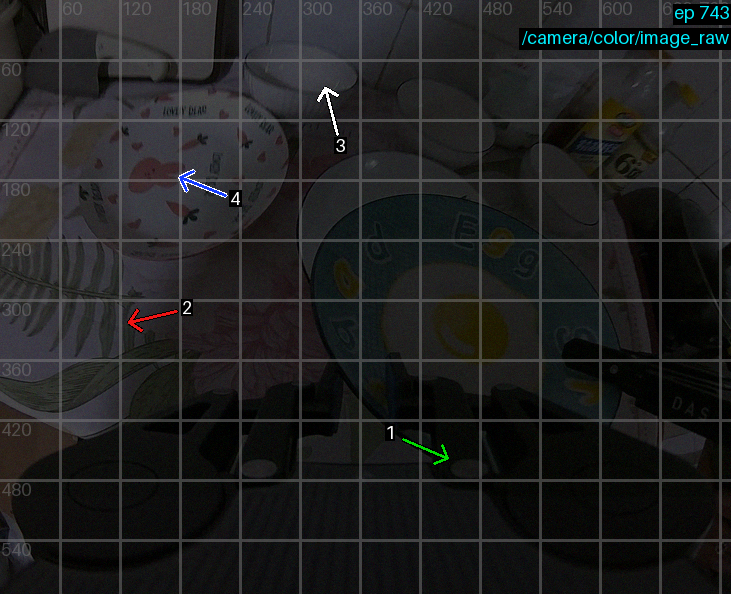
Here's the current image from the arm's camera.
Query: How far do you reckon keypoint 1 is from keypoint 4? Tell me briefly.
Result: Best guess: 0.330 m.
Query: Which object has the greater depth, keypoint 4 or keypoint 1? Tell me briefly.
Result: The more distant is keypoint 4.
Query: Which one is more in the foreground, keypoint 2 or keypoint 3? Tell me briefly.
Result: Keypoint 2, by the look of it.
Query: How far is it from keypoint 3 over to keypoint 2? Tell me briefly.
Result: ~0.312 m
